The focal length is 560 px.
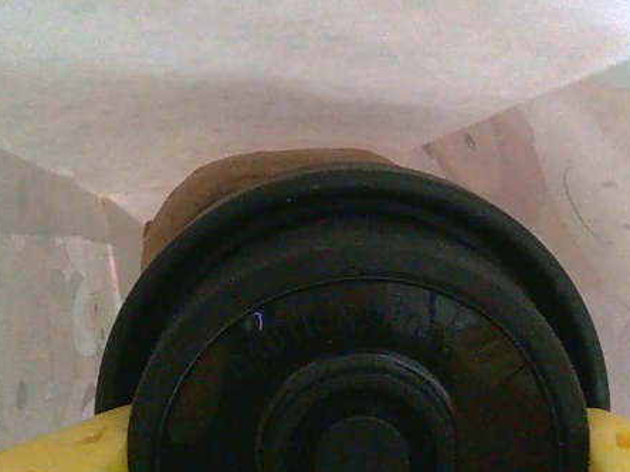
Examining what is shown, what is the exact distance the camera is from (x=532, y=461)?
76mm

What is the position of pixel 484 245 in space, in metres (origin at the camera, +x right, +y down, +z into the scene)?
(0.028, 0.002, 0.090)

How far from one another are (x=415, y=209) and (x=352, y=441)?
3.7 cm

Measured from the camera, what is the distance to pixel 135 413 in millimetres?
78

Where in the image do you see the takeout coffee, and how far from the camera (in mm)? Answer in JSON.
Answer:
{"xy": [362, 381], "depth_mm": 72}

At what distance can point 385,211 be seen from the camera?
0.088 meters

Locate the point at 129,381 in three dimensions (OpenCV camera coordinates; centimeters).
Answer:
(-3.1, 2.4, 9.6)

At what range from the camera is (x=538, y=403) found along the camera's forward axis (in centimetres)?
7.5

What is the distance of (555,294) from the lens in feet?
0.295

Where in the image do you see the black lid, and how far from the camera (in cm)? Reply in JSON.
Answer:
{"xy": [468, 296], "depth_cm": 7.4}

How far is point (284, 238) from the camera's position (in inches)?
3.24

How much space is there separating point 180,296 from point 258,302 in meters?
0.022

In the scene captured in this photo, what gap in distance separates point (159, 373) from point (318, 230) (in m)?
0.029

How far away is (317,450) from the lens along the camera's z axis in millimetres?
74

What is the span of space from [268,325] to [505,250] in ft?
0.135

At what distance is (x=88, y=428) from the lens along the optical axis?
86 mm
